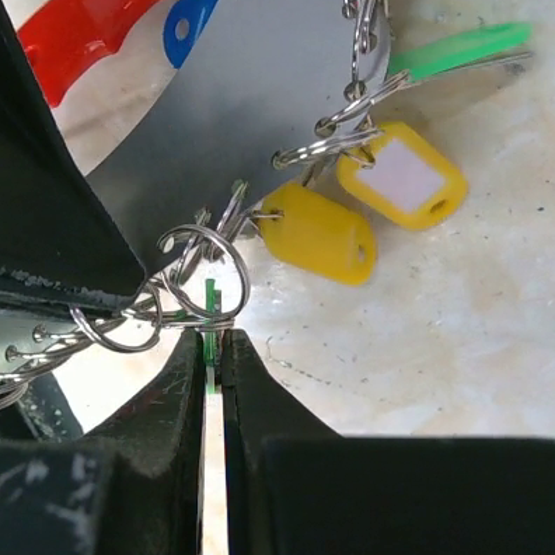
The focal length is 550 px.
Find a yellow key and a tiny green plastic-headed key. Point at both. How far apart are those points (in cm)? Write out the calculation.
Yellow key: at (411, 185), depth ~ 14.9 cm
Tiny green plastic-headed key: at (467, 48), depth ~ 13.4 cm
Gap across the image ~ 3.3 cm
Depth gap = 14.9 - 13.4 = 1.5 cm
Total distance = sqrt(gap across the image**2 + depth gap**2) = sqrt(3.3**2 + 1.5**2) = 3.6 cm
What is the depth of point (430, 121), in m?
0.156
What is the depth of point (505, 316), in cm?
17.3
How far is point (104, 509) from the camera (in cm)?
3.1
